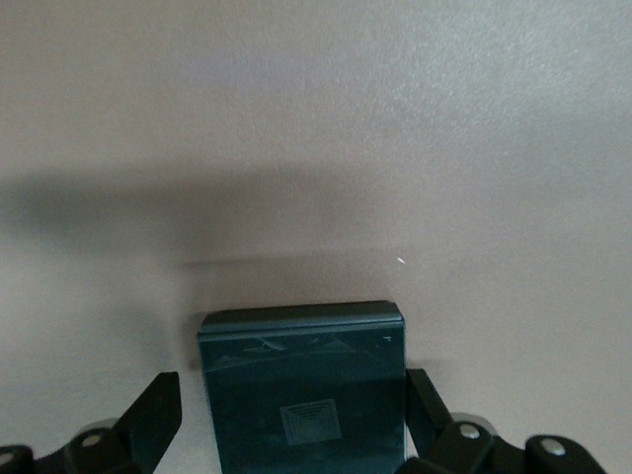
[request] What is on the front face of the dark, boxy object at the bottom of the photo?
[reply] a small rectangular label or marking
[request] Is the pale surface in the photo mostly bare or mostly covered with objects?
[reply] mostly bare
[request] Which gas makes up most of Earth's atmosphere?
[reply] nitrogen
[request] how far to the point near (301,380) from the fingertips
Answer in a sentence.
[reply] The point near (301,380) lies roughly 0.033 m from the fingertips.
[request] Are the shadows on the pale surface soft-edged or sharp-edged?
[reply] soft-edged
